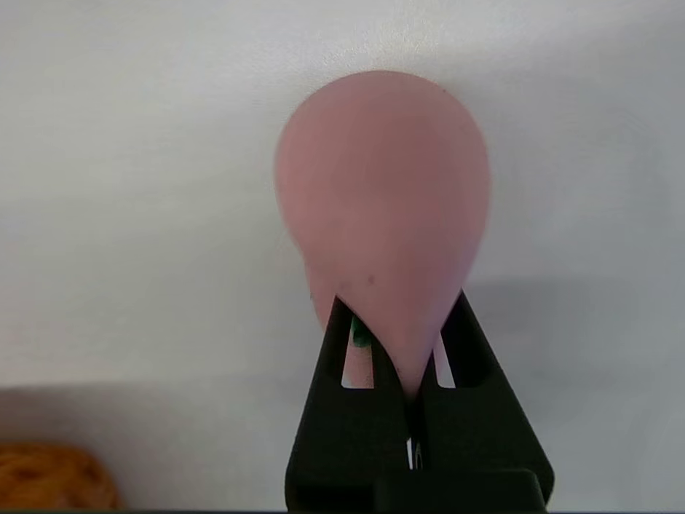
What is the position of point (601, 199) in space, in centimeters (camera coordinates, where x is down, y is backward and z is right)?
(-2.4, -19.4, 10.8)

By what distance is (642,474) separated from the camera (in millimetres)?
222

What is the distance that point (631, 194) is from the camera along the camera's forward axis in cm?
19.2

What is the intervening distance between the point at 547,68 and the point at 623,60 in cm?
2.9

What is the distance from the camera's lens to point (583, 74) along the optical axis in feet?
0.60

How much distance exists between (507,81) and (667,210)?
86 mm

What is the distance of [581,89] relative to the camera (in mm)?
184

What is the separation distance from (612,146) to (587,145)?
1.0 centimetres

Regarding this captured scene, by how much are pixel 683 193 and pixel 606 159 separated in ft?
0.11

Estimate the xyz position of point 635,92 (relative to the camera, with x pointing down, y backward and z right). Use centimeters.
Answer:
(-6.5, -18.3, 11.6)

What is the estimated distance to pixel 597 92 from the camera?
184 mm

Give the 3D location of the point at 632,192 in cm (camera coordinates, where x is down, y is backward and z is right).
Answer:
(-2.7, -19.2, 12.0)

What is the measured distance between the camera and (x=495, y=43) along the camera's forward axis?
0.18m

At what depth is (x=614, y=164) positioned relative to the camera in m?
0.19

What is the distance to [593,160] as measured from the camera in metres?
0.19

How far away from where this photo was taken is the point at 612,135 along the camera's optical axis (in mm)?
188
